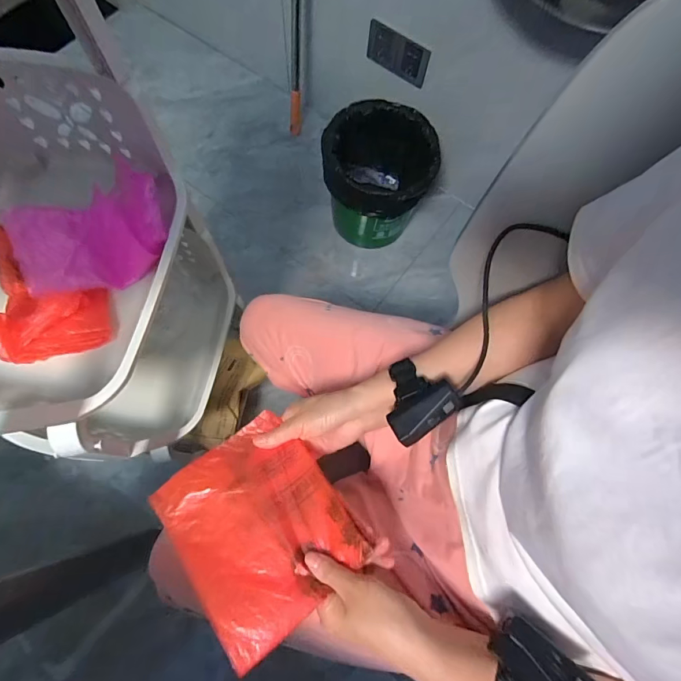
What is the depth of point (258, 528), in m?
0.368
